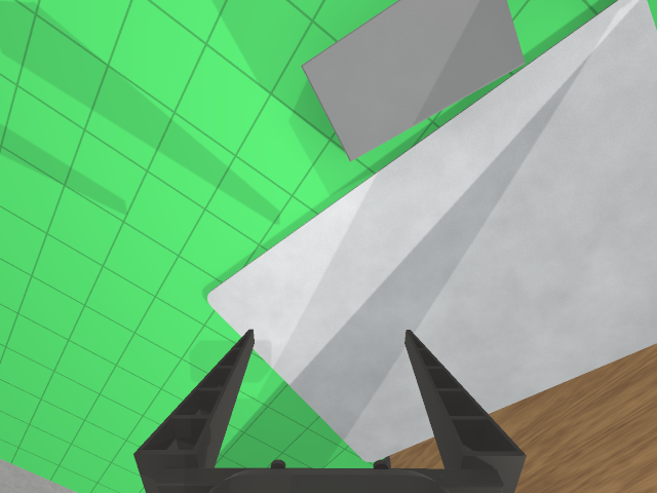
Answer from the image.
Q: Between the block at (411, 67) and pixel (341, 431), what's the distance?
A: Roughly 30.4 centimeters.
Q: Depth to the block at (411, 67), please.
A: Roughly 14.8 centimeters.
Q: ok so pixel (56, 282) and pixel (223, 4), which one is further away from the camera in this shot
A: Pixel (56, 282).
Q: From pixel (482, 315), how far is pixel (162, 115)?
A: Roughly 27.1 centimeters.
Q: farther from camera: pixel (482, 315) or pixel (162, 115)?
A: Pixel (482, 315).
